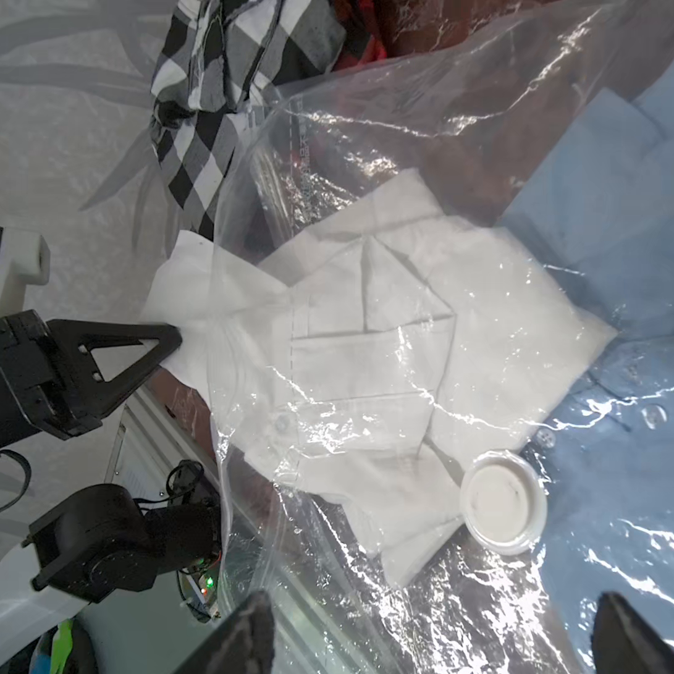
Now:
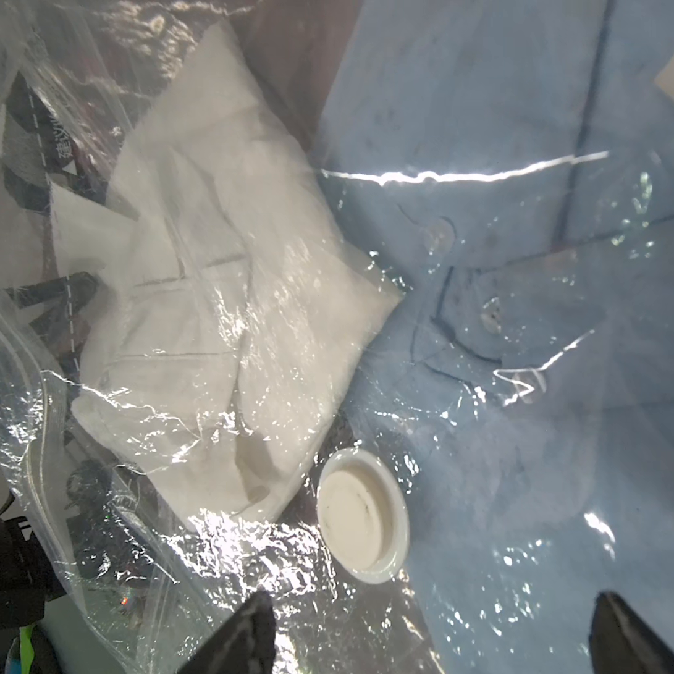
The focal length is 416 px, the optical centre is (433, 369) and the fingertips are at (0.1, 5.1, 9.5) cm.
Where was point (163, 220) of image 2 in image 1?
[348, 287]
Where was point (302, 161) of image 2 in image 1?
[522, 245]
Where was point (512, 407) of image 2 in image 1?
[639, 430]
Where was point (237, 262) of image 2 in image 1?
[442, 321]
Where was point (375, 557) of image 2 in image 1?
[519, 530]
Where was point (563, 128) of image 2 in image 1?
out of view
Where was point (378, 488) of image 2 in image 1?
[525, 480]
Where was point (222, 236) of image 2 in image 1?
[422, 299]
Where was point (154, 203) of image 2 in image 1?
[338, 273]
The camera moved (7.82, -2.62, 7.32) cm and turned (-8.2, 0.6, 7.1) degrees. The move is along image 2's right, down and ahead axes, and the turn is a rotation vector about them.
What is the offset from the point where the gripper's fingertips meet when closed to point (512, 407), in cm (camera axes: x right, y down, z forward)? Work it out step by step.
Same point in image 1: (639, 430)
Lens distortion: small
Corrected for the turn = (639, 430) rotated by (8.2, -0.6, -7.1) degrees = (635, 345)
Disparity in x = 635 − 512 = 123 px
Pixels from centre = 635 − 433 = 202 px
Depth = (focal length × move right − pixels from centre × move ahead) ÷ disparity = (416 × 7.82 − 202 × 7.32) ÷ 123 = (3253.12 − 1478.64) ÷ 123 = 1774.48 ÷ 123 = 14.4 cm
Right of the camera = (x − centre x) × depth ÷ focal length = (512 − 433) × 14.4 ÷ 416 = 2.7 cm
Down from the camera = (y − centre y) × depth ÷ focal length = (407 − 369) × 14.4 ÷ 416 = 1.3 cm
From the fingertips = (right, down, depth) − fingertips = (2.7, 1.3, 14.4) − (0.1, 5.1, 9.5) = (2.6, -3.8, 4.9) cm
If I closed now, would that point be between the fingertips? no
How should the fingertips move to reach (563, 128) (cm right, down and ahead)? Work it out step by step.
Same point in image 1: out of view, so can't triangulate
Depth by eye ≈ 12.7 cm
Right of the camera ≈ 4.0 cm
Down from the camera ≈ -6.9 cm
From the fingertips = (right, down, depth) − fingertips = (4.0, -6.9, 12.7) − (0.1, 5.1, 9.5) = (3.9, -12.0, 3.2) cm
If I closed now, would that point be between the fingertips? no
